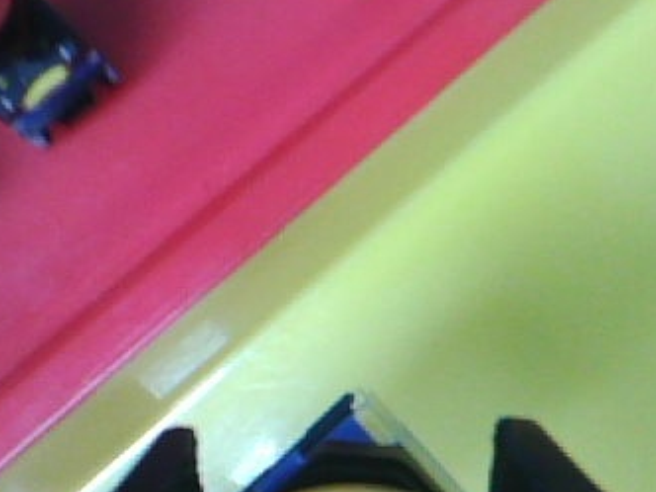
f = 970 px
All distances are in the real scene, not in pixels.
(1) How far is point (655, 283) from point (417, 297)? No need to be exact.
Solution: 62 mm
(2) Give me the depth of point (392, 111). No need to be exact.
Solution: The camera is 236 mm from point (392, 111).
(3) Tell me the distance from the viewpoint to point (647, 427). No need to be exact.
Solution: Its depth is about 248 mm.
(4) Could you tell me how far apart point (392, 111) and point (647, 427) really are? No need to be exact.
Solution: ~103 mm
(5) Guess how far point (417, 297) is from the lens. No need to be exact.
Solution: Looks like 257 mm.
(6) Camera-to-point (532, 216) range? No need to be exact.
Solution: 259 mm, roughly.
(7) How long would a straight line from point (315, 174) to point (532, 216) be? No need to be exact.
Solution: Roughly 63 mm.
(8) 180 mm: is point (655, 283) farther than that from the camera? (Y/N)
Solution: Y
